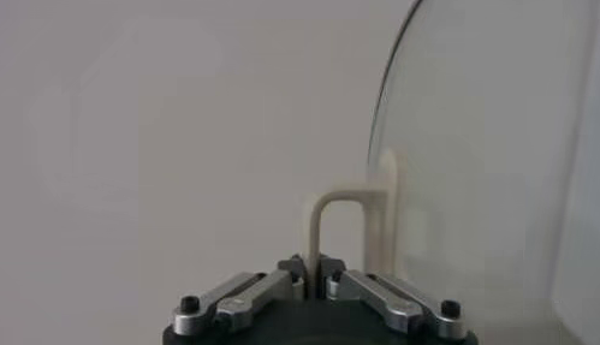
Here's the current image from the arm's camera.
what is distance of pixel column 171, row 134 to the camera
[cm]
Around 58.1 centimeters.
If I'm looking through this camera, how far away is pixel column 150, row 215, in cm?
Around 61.5 centimeters.
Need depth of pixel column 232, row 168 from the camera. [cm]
Around 58.6 centimeters.
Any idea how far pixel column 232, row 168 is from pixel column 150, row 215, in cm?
Around 15.5 centimeters.
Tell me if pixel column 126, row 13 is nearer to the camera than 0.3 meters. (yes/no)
No.
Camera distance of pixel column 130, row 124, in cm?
Around 58.3 centimeters.
